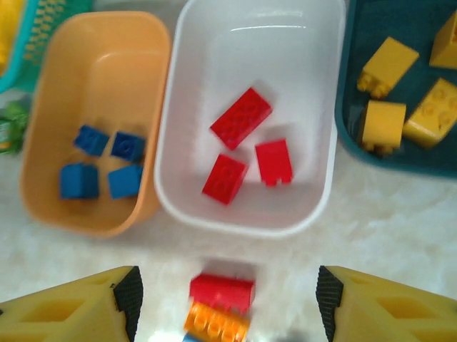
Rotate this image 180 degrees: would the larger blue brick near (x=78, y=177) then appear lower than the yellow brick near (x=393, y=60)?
No
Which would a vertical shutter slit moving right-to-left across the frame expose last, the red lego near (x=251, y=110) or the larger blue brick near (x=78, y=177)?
The larger blue brick
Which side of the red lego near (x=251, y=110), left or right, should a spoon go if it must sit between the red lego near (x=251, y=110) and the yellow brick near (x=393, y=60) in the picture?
Right
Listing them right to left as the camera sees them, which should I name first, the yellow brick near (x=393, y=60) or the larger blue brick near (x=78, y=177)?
The yellow brick
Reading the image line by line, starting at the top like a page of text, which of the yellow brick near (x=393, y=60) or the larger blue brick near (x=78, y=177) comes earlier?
The yellow brick
